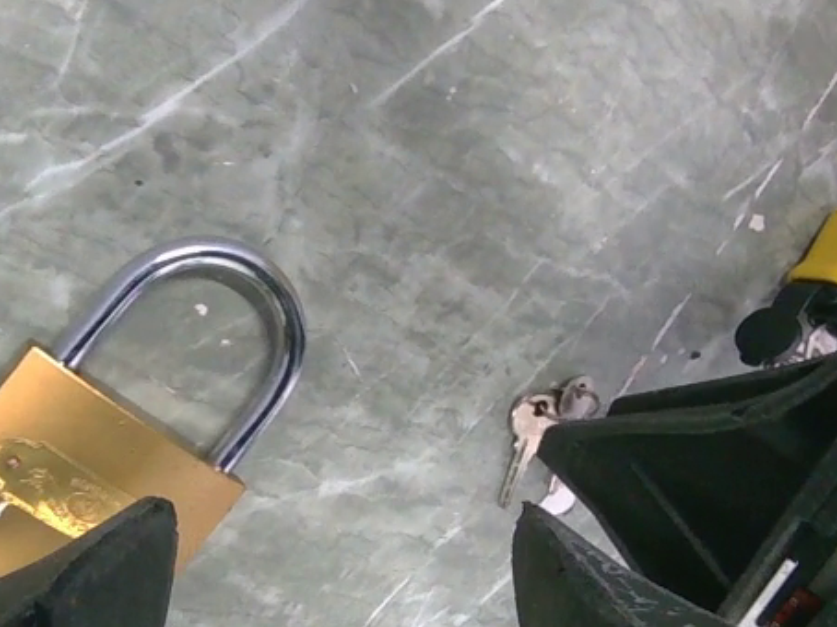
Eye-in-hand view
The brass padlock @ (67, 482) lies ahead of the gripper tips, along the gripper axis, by 2.6 cm.
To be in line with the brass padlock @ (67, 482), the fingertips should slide 6.7 cm left.
